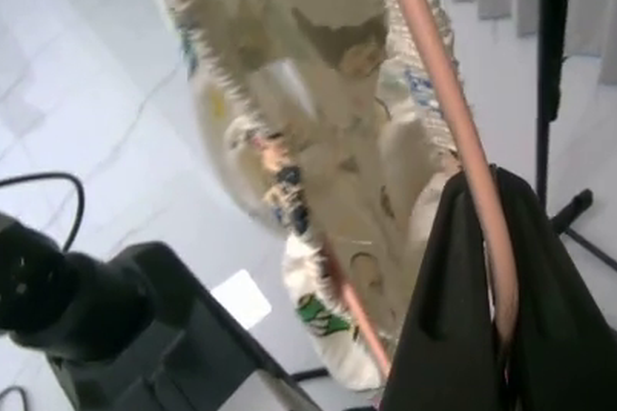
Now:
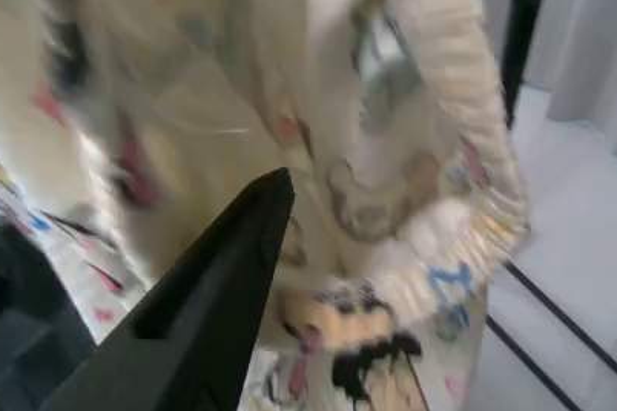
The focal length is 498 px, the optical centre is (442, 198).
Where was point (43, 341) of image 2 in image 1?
[181, 343]
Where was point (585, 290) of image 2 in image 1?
out of view
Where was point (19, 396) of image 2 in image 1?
[171, 387]
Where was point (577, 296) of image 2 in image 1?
out of view
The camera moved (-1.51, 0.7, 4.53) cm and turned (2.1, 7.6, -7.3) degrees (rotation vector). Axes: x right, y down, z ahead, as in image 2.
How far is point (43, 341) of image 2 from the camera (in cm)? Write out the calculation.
Match in image 1: (181, 343)
Lens distortion: too large to triangulate
Depth by eye ≈ 36.7 cm
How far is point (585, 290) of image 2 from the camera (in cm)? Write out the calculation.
Match in image 1: out of view, so can't triangulate
Depth by eye ≈ 123.3 cm
